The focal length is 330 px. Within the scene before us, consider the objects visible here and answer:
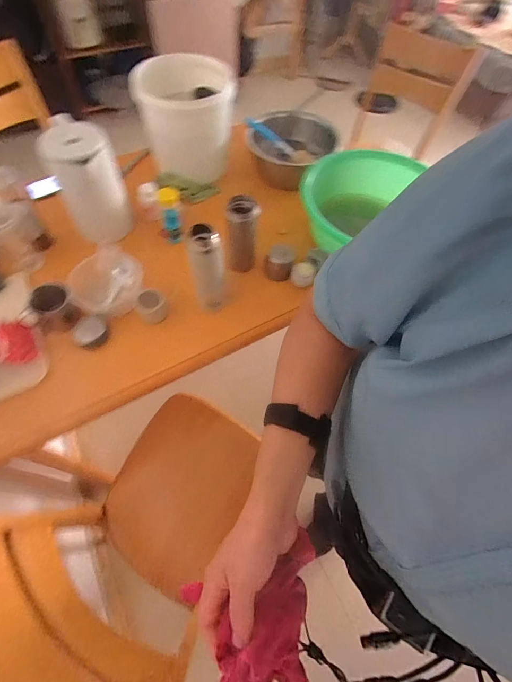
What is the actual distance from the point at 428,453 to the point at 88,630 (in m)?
0.607

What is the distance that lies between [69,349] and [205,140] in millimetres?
625

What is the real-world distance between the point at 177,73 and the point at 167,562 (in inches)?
53.59

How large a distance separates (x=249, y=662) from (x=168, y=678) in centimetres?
36.7

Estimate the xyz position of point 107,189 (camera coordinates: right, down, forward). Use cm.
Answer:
(-35.5, -36.5, 75.4)

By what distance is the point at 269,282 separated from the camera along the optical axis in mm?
799

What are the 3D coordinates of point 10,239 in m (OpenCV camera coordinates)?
(-0.568, -0.237, 0.730)

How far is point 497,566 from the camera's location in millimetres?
229

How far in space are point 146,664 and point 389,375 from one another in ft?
2.029

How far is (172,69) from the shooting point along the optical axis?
33.95 inches

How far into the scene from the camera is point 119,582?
1.077m

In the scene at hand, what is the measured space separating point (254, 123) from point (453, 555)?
109.1cm

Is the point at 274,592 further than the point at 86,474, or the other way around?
the point at 86,474

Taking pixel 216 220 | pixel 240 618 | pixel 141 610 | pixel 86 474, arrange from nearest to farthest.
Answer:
pixel 240 618
pixel 216 220
pixel 141 610
pixel 86 474

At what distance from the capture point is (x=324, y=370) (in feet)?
1.199

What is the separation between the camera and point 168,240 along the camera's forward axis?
33.86 inches

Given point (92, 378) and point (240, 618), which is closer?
point (240, 618)

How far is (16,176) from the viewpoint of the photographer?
1370 mm

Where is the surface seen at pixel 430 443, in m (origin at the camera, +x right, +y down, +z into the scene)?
(0.121, 0.070, 0.240)

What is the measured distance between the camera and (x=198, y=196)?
0.941 meters

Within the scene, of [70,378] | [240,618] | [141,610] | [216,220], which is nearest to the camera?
[240,618]

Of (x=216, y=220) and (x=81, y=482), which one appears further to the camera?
(x=81, y=482)

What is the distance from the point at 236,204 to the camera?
69.5 centimetres
